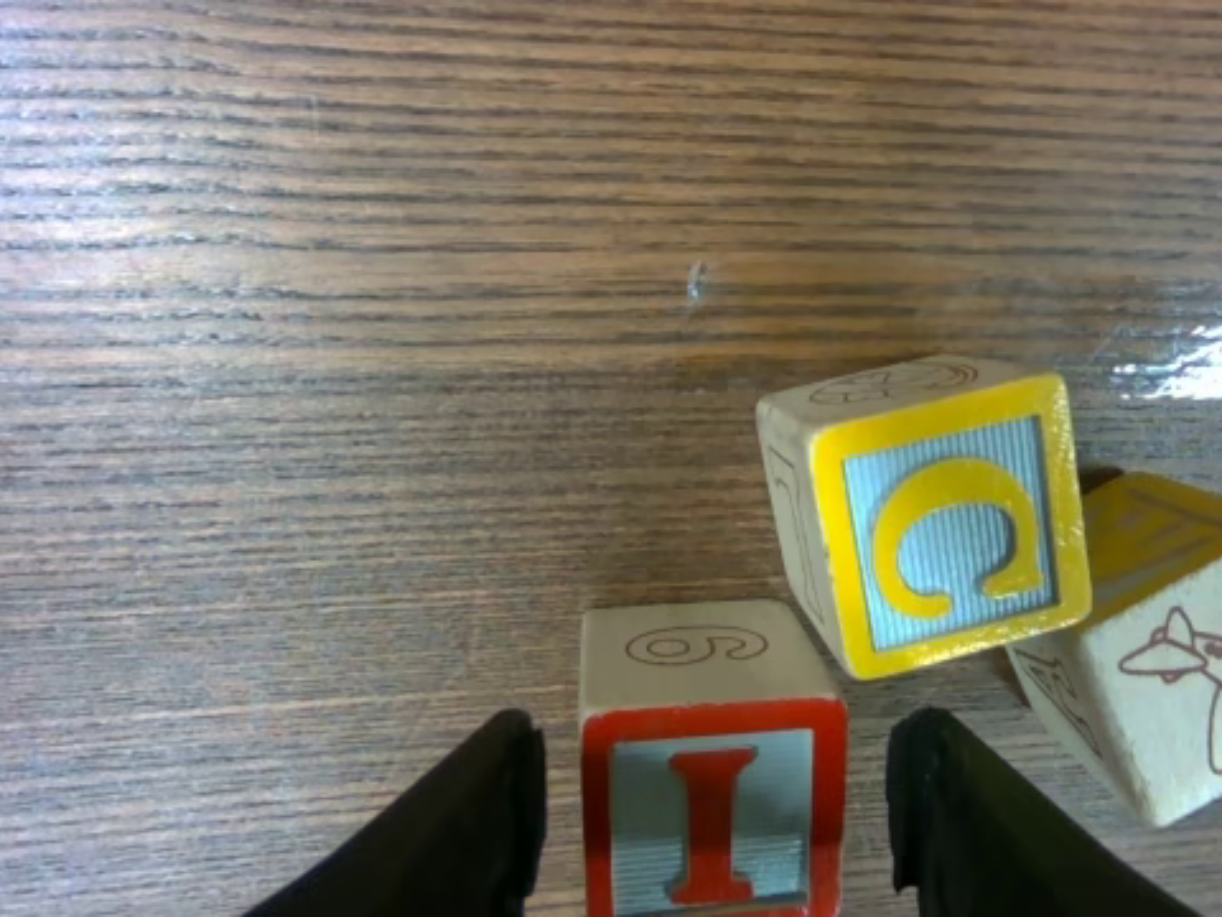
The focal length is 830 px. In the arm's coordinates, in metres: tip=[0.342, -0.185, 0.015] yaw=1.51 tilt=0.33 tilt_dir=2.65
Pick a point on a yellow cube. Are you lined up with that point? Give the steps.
Yellow cube: pixel (917, 449)
Spot straight below the gripper: (720, 754)
Gap right in the picture ≈ 0.020 m
Gap up in the picture ≈ 0.036 m
Picture right, in the arm's axes = (cos(yaw), sin(yaw)) = (cos(1.51), sin(1.51)) = (0.061, 0.998)
Picture up, in the arm's axes = (-sin(yaw), cos(yaw)) = (-0.998, 0.061)
Move = gap right × picture right + gap up × picture up = 0.020 × (0.061, 0.998) + 0.036 × (-0.998, 0.061) = (-0.035, 0.022) m
Target = tip + move = (0.342, -0.185) + (-0.035, 0.022) = (0.307, -0.163) m
Length of the move = √((-0.035)² + 0.022²) = 0.041 m
Lined up (within 0.02 m)? 0.041 ≥ 0.02, so no
